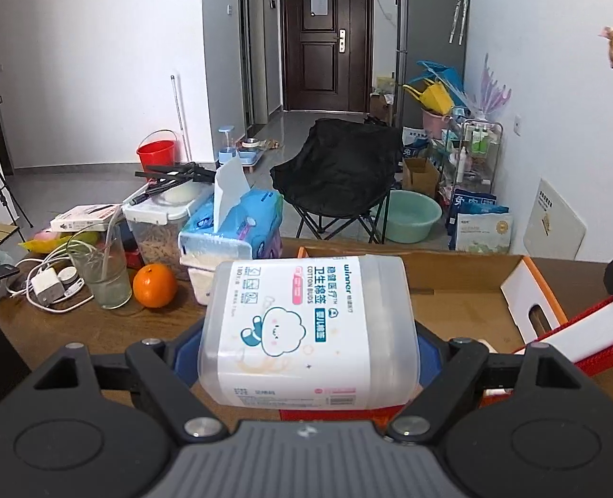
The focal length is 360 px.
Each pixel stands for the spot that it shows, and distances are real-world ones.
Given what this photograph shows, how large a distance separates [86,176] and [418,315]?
3.354m

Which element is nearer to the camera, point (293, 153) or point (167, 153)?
point (167, 153)

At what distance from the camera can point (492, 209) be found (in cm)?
165.2

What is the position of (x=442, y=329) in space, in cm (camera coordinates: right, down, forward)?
(17.7, 10.6, 43.4)

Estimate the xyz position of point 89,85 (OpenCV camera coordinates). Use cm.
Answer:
(-192.9, -142.3, 247.9)

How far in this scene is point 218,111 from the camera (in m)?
2.699

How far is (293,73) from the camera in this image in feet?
13.996

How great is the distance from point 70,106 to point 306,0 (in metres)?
3.049

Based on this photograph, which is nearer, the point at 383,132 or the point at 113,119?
the point at 383,132

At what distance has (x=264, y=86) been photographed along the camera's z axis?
3688mm

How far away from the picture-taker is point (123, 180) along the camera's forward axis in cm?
268.5

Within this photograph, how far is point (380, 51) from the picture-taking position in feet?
12.784

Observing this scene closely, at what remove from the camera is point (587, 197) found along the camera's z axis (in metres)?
0.932

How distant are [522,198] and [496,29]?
1130 mm

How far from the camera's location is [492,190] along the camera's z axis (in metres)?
1.876

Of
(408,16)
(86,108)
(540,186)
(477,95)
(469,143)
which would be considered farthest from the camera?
(86,108)

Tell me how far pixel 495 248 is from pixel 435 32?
1857 mm
